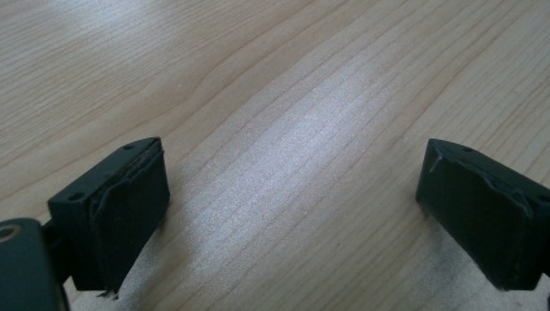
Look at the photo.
How far off is point (x=336, y=255) from whoever took this picture?
Answer:
9.4 centimeters
Is the camera closer to point (x=221, y=91) than to point (x=249, y=272)?
Answer:
No
How far into the scene is point (x=23, y=71), counting from the camera?
Answer:
12.0 centimeters
